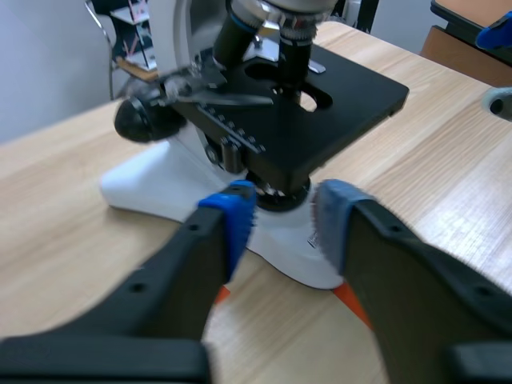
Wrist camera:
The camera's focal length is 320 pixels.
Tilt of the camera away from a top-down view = 41°
